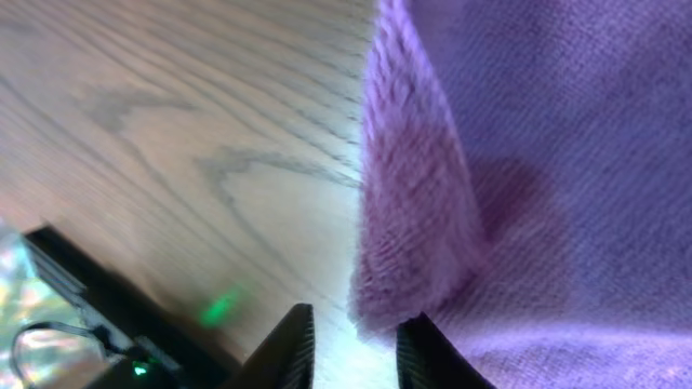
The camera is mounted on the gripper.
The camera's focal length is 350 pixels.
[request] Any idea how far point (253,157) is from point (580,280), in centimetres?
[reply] roughly 13.9 centimetres
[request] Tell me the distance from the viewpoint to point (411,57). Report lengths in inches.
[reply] Looks like 4.3 inches.
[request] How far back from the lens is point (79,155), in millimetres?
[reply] Maybe 261 millimetres.
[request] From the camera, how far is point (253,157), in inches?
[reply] Its depth is about 6.6 inches.
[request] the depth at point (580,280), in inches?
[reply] 4.3 inches.
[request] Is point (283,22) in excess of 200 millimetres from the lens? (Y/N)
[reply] N
